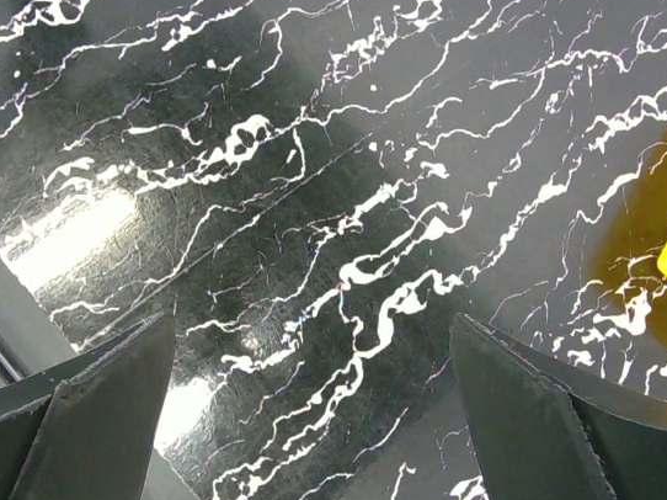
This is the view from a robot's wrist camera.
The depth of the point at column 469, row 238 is 38 centimetres.
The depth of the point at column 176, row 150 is 34 centimetres.
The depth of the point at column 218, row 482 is 31 centimetres.
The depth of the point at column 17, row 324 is 30 centimetres.
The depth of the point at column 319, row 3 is 39 centimetres.
